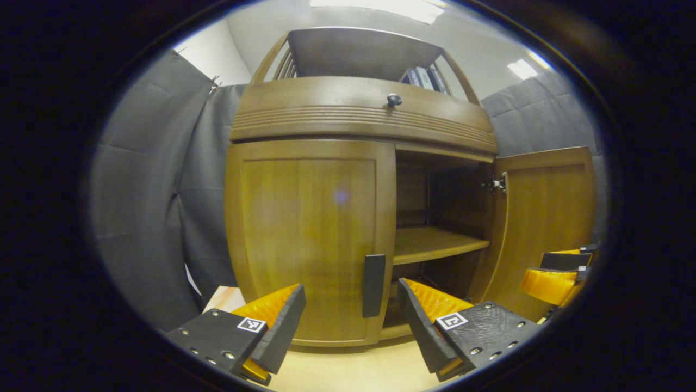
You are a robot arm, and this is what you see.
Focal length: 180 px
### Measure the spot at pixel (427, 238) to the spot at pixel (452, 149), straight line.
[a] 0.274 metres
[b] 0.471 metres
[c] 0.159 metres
a

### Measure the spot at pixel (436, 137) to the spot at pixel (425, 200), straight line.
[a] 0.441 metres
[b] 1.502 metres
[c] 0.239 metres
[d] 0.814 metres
a

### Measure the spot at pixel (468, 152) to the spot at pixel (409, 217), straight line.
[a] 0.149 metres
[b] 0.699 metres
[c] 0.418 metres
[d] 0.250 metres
c

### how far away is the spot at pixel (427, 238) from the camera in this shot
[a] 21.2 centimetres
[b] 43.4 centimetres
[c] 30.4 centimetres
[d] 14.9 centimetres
b

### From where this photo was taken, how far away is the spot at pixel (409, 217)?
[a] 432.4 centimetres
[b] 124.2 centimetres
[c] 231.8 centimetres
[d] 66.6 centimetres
d

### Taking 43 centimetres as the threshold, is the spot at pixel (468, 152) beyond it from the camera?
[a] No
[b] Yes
a

